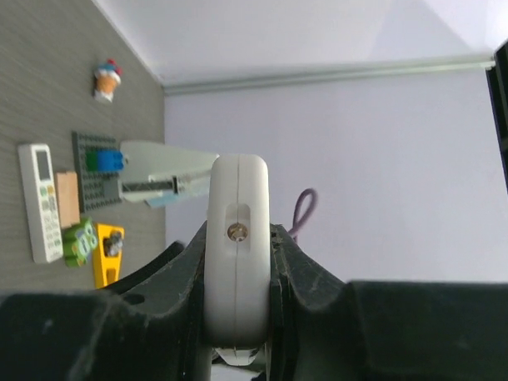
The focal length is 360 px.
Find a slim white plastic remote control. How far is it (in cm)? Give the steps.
Position in the image: (34, 152)
Edges: (33, 144), (49, 262)
Size in the image = sqrt((49 - 33)**2 + (262 - 144)**2) = 119 px
True size ~ 15.0 cm
Depth = focal length * true size / size in the image = 360 * 15.0 / 119 = 45.4 cm
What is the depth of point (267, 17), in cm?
78.9
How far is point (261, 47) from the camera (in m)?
0.904
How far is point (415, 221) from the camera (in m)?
0.959
